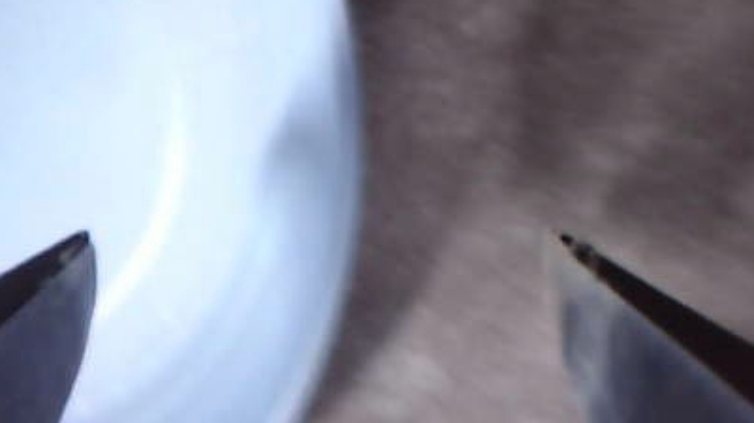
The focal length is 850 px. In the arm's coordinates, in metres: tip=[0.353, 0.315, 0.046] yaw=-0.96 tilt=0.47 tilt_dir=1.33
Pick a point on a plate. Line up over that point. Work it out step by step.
Plate: pixel (34, 8)
Going straight down, the gripper lands at: (343, 250)
Error right in the image: about -0.073 m
Error up in the image: about 0.041 m
Image right, in the arm's axes = (cos(yaw), sin(yaw)) = (cos(-0.96), sin(-0.96)) = (0.574, -0.819)
Image up, in the arm's axes = (-sin(yaw), cos(yaw)) = (0.819, 0.574)
Move = error right * image right + error up * image up = -0.073 * (0.574, -0.819) + 0.041 * (0.819, 0.574) = (-0.008, 0.083) m
New position = tip + move = (0.353, 0.315) + (-0.008, 0.083) = (0.345, 0.398) m
Length of the move = sqrt((-0.008)^2 + 0.083^2) = 0.083 m
Lined up before moving (within 0.02 m)? 0.083 >= 0.02, so no
